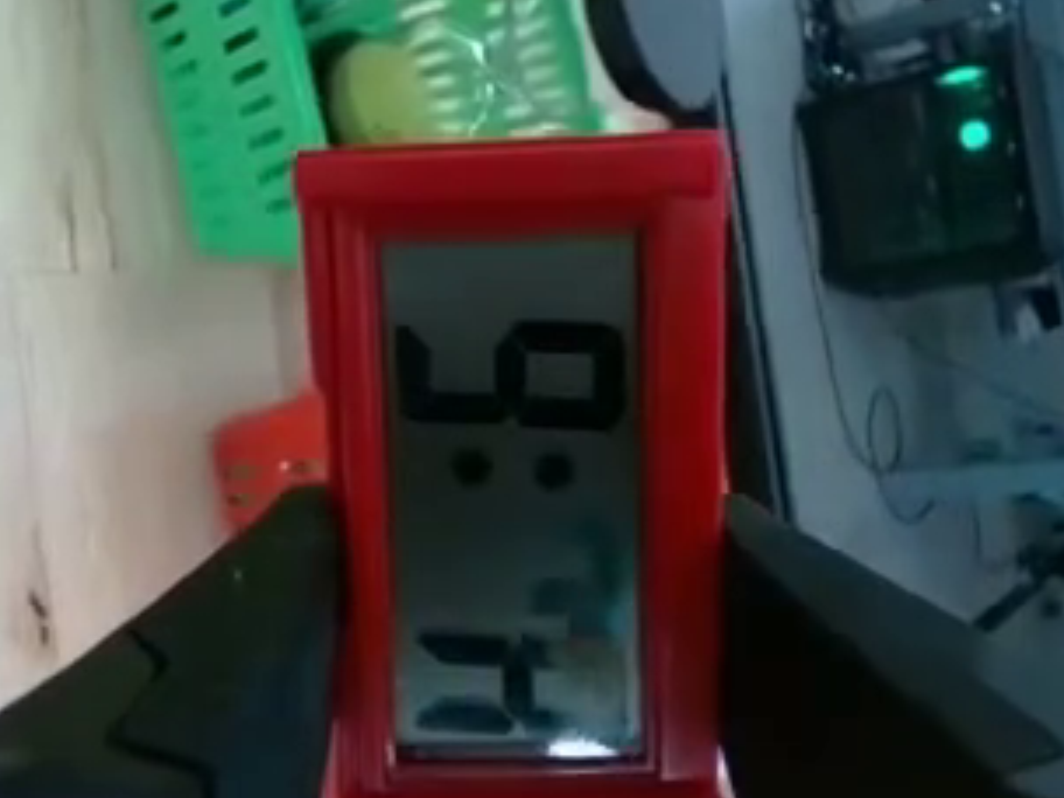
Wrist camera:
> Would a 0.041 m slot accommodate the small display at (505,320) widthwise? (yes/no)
Yes.
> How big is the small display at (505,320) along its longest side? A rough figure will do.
My estimate is 0.04 m.
